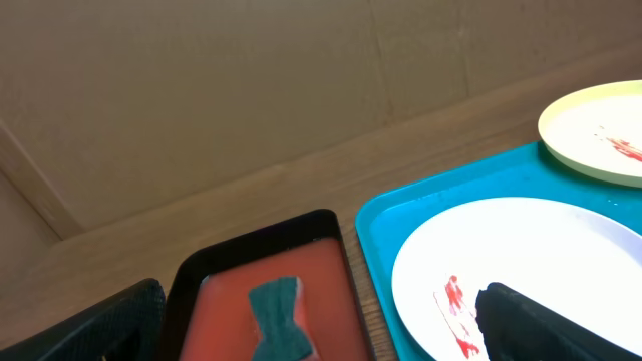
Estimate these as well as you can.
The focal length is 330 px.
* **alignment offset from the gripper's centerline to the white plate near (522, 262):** Right: 6.6 in / down: 4.3 in.
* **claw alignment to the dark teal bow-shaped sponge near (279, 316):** Left: 1.4 in / down: 6.1 in.
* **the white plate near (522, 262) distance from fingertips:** 9.7 in.
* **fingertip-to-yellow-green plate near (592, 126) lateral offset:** Right: 12.4 in.
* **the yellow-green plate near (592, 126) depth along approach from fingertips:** 11.6 in.
